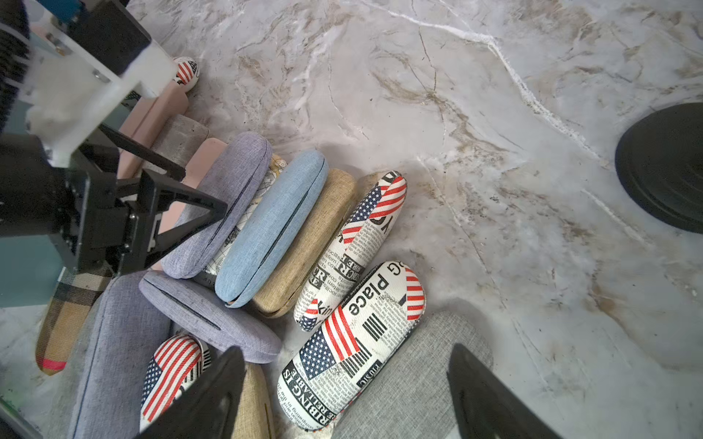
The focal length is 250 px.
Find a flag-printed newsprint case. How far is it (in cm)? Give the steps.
Position in the image: (360, 336)
Edge pixels: (290, 418), (414, 273)
Size in pixels = √((414 − 290)² + (418 − 273)²) = 191 px
Actual size ≈ 15.9 cm
Depth = focal length × actual size / size in pixels = 250 × 15.9 / 191 = 20.8 cm
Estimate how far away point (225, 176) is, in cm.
23.3
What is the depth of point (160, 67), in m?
0.15
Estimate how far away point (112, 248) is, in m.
0.16
